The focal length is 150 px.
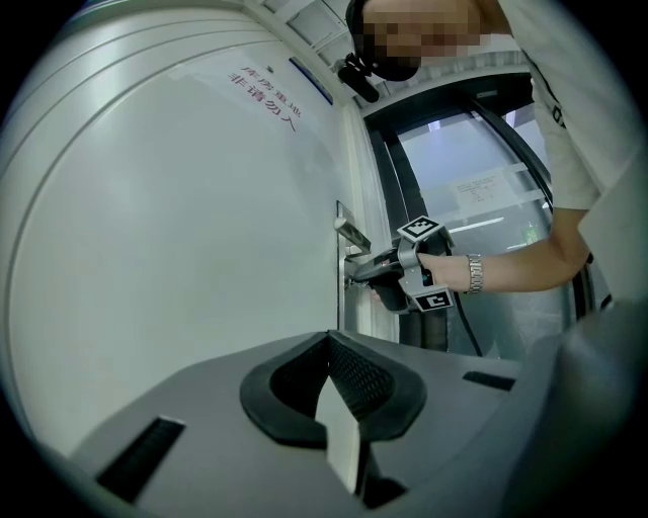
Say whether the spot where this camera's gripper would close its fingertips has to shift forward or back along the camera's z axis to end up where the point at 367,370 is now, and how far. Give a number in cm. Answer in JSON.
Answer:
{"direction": "back", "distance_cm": 4.3}

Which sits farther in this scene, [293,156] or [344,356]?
[293,156]

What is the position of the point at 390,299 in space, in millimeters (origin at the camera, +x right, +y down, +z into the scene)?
(121, 78, 260)

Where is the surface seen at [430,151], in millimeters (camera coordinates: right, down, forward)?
(699, -696, 761)

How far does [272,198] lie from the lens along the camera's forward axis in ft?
0.71

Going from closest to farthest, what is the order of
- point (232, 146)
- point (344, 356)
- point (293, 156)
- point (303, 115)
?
point (344, 356), point (232, 146), point (293, 156), point (303, 115)

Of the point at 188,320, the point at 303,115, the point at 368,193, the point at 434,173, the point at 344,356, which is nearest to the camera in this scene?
the point at 344,356

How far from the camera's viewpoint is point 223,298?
14.0 centimetres

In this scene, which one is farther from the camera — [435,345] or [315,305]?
[435,345]

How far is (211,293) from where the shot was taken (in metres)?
0.13

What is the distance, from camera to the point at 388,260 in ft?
0.87

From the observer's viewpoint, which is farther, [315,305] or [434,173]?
[434,173]

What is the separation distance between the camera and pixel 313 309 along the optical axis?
0.24m

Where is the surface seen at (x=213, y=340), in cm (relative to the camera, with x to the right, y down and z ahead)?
(-11.0, 8.3, 12.1)

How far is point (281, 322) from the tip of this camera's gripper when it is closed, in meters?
0.11

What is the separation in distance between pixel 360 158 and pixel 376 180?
0.350ft

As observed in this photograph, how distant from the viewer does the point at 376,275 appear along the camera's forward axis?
0.28m

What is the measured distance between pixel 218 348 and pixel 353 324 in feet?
0.85

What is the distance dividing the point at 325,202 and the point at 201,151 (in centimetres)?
24.8

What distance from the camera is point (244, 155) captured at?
0.606 ft

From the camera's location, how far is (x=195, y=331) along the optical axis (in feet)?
0.36

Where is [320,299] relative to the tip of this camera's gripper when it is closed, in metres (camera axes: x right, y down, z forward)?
(-0.014, 0.021, 0.148)

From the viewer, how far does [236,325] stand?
144mm

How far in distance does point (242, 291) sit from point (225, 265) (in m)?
0.04

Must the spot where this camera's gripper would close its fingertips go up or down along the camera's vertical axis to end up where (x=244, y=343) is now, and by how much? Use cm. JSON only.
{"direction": "down", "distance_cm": 4.3}

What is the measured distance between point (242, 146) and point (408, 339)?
76.4 centimetres

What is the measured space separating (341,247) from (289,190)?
15.9cm
